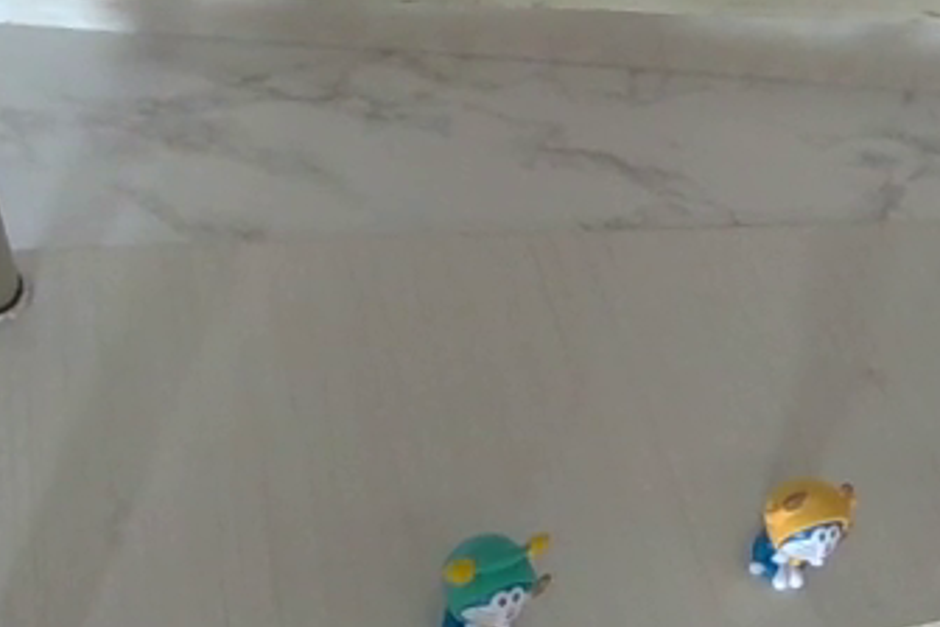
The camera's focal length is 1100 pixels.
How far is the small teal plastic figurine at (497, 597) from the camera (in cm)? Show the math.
Actual size ≈ 2.6 cm
Endpoints: (446, 597), (532, 597)
Apparent size = 532 - 446 = 86 px
Distance from the camera = focal length * actual size / apparent size = 1100 * 2.6 / 86 = 33.3 cm
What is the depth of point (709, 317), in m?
0.473
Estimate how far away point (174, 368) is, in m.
0.390
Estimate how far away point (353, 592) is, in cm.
36.0
